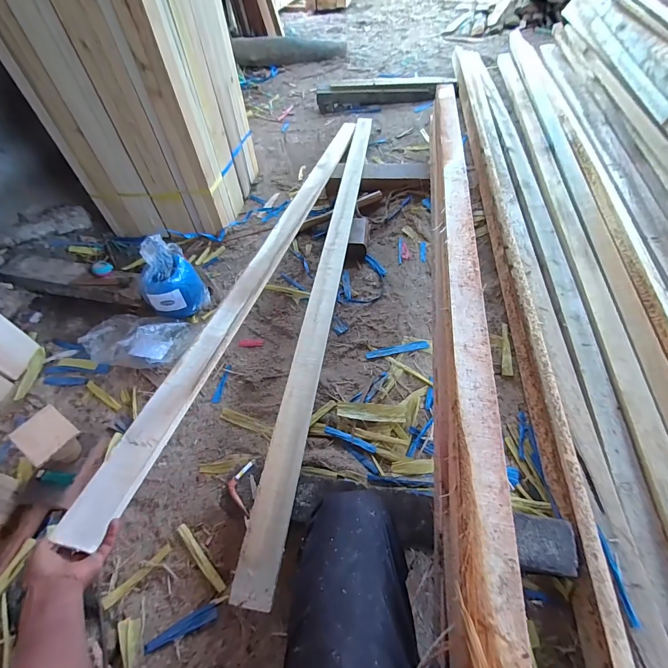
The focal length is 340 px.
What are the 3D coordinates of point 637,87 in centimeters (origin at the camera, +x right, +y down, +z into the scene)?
(132.3, -107.7, 146.5)

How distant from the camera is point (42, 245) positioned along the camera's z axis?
1.30 m

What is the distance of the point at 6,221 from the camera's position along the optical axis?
4.202 feet

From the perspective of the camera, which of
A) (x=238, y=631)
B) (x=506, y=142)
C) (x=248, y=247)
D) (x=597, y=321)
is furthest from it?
(x=506, y=142)

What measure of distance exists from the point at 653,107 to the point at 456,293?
1453mm

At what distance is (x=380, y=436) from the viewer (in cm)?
83.0

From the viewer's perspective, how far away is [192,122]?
108.3 centimetres

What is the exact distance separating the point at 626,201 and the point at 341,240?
1136mm

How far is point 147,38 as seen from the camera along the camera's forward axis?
34.86 inches

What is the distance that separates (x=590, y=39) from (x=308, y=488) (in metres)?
2.62

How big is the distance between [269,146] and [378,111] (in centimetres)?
67.6

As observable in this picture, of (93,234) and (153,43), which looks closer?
(153,43)

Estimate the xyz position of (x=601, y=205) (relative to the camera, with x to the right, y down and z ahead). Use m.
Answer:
(0.959, -0.462, 1.204)

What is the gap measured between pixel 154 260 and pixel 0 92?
902mm

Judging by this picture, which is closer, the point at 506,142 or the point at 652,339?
the point at 652,339

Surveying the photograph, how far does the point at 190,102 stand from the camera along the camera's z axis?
41.96 inches

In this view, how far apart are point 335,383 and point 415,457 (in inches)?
11.01

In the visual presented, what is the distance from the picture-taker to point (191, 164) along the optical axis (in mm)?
1161

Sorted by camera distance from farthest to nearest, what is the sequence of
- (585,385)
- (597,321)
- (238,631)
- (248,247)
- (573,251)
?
(248,247), (573,251), (597,321), (585,385), (238,631)

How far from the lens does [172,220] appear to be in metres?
1.37

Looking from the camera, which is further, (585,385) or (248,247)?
(248,247)

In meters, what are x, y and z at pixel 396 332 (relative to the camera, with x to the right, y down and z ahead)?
(0.196, -0.003, 1.054)

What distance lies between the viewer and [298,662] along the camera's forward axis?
428 mm
